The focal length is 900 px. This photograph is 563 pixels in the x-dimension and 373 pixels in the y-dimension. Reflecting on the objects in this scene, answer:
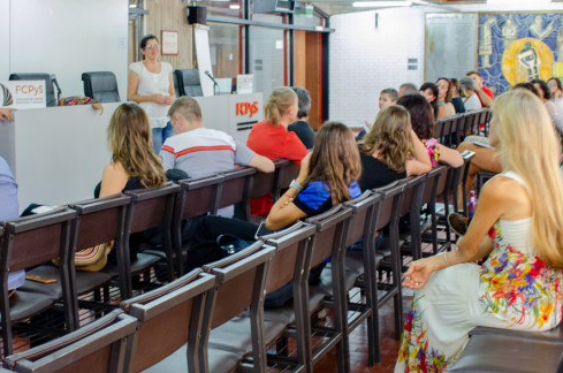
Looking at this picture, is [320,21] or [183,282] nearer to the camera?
[183,282]

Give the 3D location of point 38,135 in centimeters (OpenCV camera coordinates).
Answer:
(-214, -45, 778)

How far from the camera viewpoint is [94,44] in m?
11.7

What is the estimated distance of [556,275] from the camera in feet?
11.6

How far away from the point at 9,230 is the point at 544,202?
2018 millimetres

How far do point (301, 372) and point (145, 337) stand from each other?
1.29 meters

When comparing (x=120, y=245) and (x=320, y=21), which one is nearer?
(x=120, y=245)

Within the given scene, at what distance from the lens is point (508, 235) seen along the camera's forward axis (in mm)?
3508

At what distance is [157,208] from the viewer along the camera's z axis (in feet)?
14.3

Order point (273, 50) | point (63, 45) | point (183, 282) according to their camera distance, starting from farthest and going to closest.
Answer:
point (273, 50), point (63, 45), point (183, 282)

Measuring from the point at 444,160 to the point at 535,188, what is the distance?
2356mm

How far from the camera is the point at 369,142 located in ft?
15.9

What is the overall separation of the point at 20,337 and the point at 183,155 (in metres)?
1.71

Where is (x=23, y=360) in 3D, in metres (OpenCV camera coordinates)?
(-0.53, 0.36, 1.83)

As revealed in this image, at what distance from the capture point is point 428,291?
367cm

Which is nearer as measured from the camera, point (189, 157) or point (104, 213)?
point (104, 213)

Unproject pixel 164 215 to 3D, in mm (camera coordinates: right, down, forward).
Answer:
(-586, 146, 4446)

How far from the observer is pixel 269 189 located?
5.79 metres

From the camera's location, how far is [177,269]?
4576mm

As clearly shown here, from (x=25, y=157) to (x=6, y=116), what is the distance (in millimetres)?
409

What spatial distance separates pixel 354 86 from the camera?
21.9m

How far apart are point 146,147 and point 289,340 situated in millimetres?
1208

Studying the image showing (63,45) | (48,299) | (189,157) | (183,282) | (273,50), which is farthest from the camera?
(273,50)
